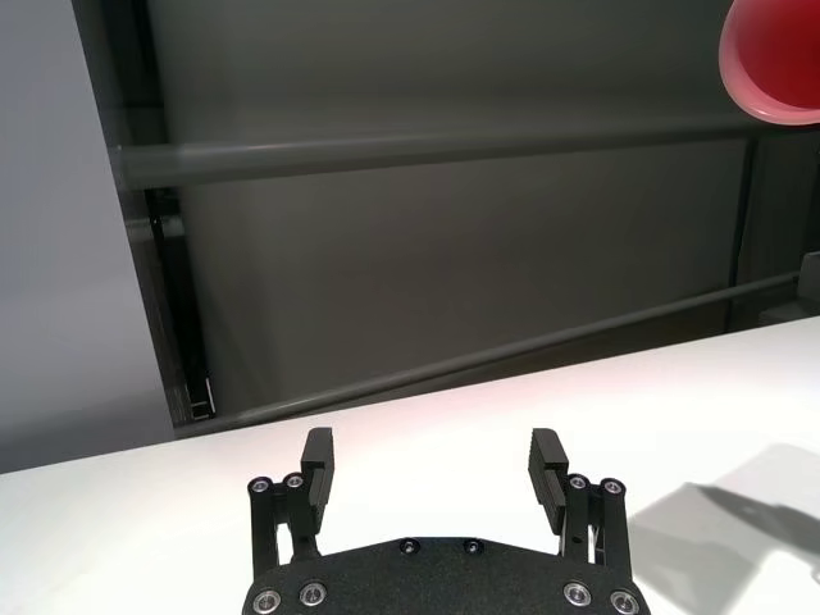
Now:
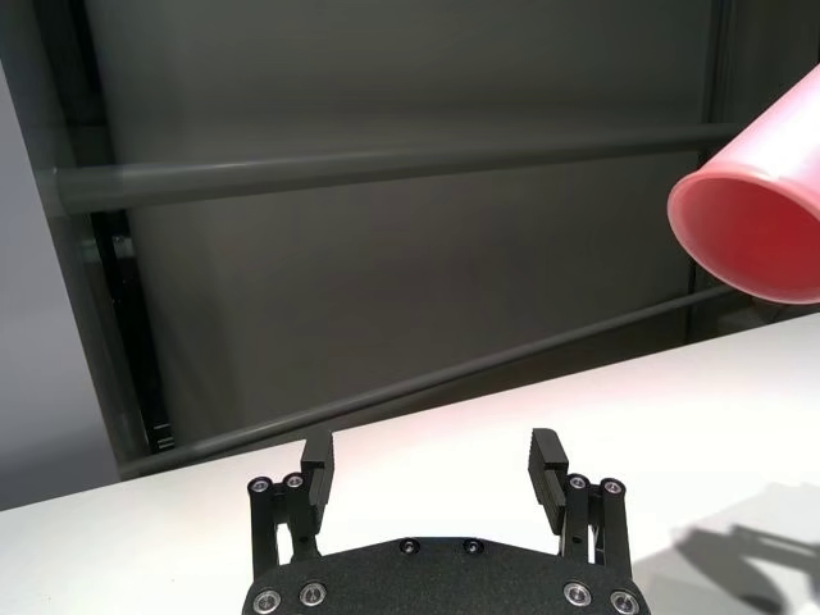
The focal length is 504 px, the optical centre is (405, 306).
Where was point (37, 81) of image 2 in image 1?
[104, 64]
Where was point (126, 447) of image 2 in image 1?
[178, 414]
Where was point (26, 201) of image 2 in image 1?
[99, 176]
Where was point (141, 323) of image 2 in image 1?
[188, 298]
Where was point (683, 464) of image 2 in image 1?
[718, 446]
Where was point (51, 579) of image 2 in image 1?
[124, 520]
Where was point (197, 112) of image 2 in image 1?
[246, 94]
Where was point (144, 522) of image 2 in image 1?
[202, 476]
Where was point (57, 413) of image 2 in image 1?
[121, 374]
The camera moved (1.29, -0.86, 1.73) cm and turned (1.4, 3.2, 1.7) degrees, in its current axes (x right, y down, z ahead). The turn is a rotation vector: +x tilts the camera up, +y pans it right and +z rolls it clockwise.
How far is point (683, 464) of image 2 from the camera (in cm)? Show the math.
In image 1: (718, 446)
Lens distortion: small
Without the rotation = (718, 446) rotated by (-1.4, -3.2, -1.7) degrees = (686, 446)
Disparity in y = 446 - 464 = -18 px
Pixels from centre = 446 - 306 = 140 px
Depth = (focal length · move down - pixels from centre · move ahead) / disparity = (504 · (-0.86) - 140 · 1.73) / (-18) = (-433.44 - 242.2) / (-18) = -675.64 / (-18) = 37.5 cm
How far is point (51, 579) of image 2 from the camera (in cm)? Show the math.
In image 1: (124, 520)
Lens distortion: small
Without the rotation = (124, 520) rotated by (-1.4, -3.2, -1.7) degrees = (89, 551)
Disparity in x = 89 - 51 = 38 px
Pixels from centre = 89 - 405 = -316 px
Depth = (focal length · move right - pixels from centre · move ahead) / disparity = (504 · 1.29 - (-316) · 1.73) / 38 = (650.16 - (-546.68)) / 38 = 1196.84 / 38 = 31.5 cm
